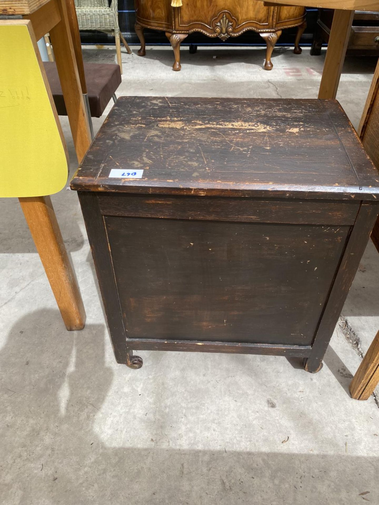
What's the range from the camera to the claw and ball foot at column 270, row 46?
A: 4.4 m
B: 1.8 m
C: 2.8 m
C
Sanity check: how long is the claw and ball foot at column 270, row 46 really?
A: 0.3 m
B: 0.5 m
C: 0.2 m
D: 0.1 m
C
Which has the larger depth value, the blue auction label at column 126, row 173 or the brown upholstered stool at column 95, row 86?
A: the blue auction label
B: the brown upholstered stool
B
